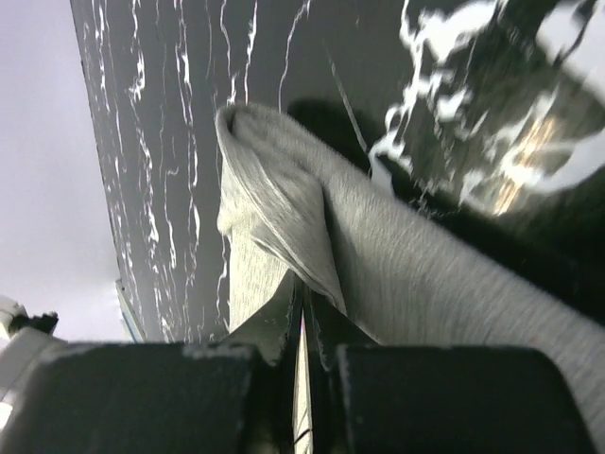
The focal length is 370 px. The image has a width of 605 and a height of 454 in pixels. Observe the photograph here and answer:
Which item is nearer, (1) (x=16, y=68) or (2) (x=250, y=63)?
(2) (x=250, y=63)

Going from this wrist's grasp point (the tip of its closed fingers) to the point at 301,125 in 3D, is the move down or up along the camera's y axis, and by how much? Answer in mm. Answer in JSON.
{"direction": "up", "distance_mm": 59}

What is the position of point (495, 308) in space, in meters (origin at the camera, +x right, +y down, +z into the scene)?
(0.045, 0.018, 0.087)

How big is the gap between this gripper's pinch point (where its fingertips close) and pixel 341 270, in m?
0.03

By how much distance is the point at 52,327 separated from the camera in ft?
0.68

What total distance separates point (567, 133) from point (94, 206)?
0.69 metres

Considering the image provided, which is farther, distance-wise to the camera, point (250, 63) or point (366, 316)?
point (250, 63)

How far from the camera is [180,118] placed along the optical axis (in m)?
0.24

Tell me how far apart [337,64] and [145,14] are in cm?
19.3

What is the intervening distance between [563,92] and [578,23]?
12 millimetres

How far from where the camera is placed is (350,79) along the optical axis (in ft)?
0.38

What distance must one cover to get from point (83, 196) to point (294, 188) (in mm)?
597

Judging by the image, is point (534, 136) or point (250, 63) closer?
point (534, 136)

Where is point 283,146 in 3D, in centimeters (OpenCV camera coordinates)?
(-0.9, -3.1, 13.6)

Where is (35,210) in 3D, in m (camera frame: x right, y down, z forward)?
(-0.425, -0.032, 0.575)

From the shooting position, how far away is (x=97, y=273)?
0.71 m

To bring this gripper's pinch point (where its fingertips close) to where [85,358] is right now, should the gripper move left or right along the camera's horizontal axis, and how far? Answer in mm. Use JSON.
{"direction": "left", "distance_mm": 18}

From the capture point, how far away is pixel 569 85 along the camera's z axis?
0.233 ft

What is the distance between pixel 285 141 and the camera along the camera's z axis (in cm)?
13.5

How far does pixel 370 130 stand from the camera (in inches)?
4.50

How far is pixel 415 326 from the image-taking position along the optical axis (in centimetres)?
10.6

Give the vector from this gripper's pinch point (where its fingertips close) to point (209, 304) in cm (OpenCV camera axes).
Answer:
(-7.3, 3.7, 13.7)

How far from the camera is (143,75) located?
10.86 inches

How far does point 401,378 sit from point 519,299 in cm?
6.6

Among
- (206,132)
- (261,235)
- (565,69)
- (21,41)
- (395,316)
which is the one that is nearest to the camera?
(565,69)

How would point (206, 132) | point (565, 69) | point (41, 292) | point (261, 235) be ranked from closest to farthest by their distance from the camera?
1. point (565, 69)
2. point (261, 235)
3. point (206, 132)
4. point (41, 292)
